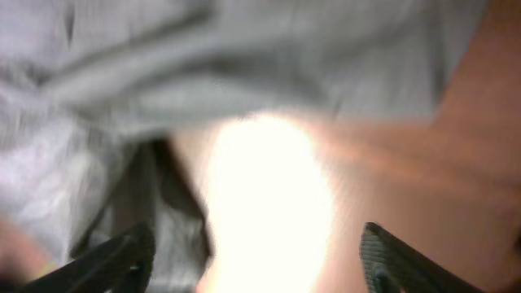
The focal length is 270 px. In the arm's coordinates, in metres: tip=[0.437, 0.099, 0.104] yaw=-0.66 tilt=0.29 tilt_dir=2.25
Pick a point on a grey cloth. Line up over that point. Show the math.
Grey cloth: pixel (125, 69)
Spot straight below the gripper: (301, 139)
Gap right in the picture ≈ -0.153 m
Gap up in the picture ≈ 0.047 m
Picture right, in the arm's axes = (cos(yaw), sin(yaw)) = (cos(-0.66), sin(-0.66)) = (0.790, -0.613)
Picture up, in the arm's axes = (-sin(yaw), cos(yaw)) = (0.613, 0.790)
Move = gap right × picture right + gap up × picture up = -0.153 × (0.790, -0.613) + 0.047 × (0.613, 0.790) = (-0.092, 0.131) m
Target = tip + move = (0.437, 0.099) + (-0.092, 0.131) = (0.345, 0.230) m
Distance to move = √((-0.092)² + 0.131²) = 0.160 m
Lined up before the move (within 0.02 m)? 0.160 ≥ 0.02, so no
